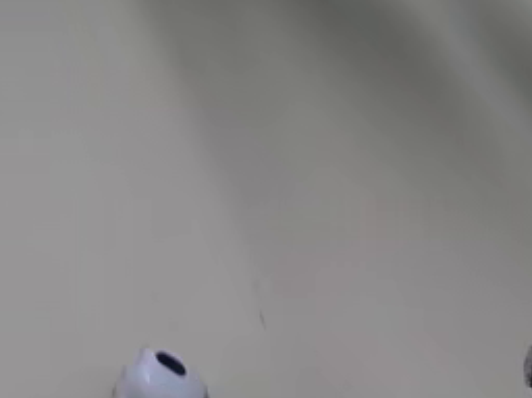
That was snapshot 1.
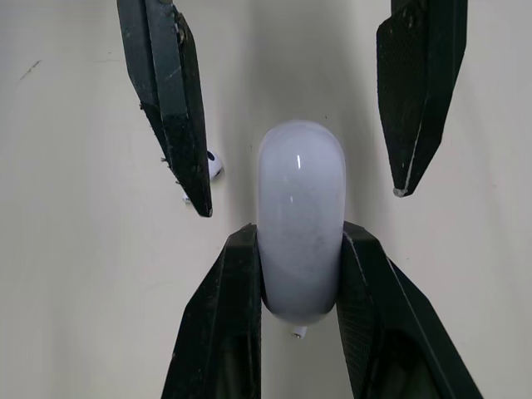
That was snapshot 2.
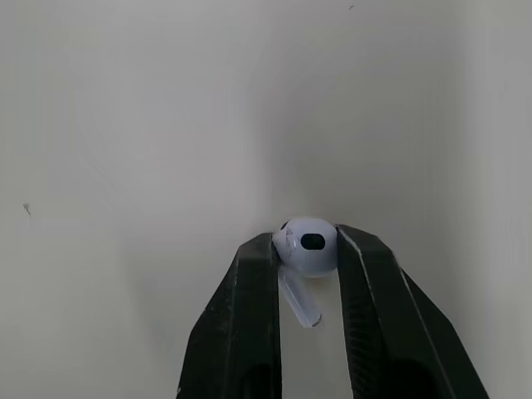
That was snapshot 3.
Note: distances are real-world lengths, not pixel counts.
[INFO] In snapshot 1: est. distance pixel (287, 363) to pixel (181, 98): 67 mm
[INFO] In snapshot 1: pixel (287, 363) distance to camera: 158 mm
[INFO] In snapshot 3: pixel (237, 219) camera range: 110 mm
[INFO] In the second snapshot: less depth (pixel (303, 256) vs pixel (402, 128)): pixel (303, 256)
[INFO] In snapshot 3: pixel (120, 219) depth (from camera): 112 mm
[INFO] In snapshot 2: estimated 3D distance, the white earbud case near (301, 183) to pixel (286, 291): 25 mm
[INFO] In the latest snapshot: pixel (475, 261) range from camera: 114 mm
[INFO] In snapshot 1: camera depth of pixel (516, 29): 216 mm
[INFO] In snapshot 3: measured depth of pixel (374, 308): 65 mm
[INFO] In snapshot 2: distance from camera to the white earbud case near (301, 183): 73 mm
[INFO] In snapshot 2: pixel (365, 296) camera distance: 64 mm
